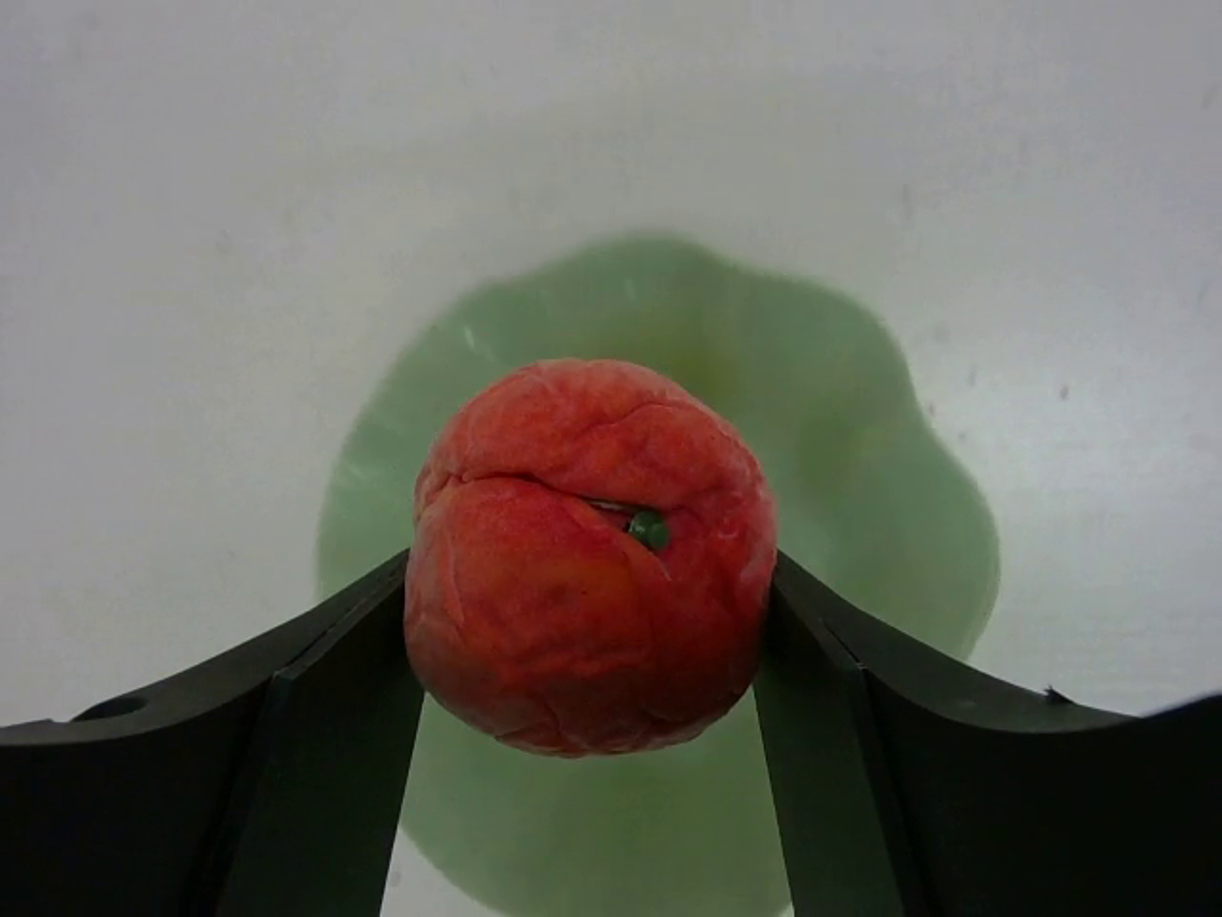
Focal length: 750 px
Q1. The pale green scalloped fruit bowl seen at (898, 478) — depth, in cm?
A1. 23.0 centimeters

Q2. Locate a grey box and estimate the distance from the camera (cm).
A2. I can't see the grey box here.

Q3. Locate a round red-orange peach with one point.
A3. (592, 554)

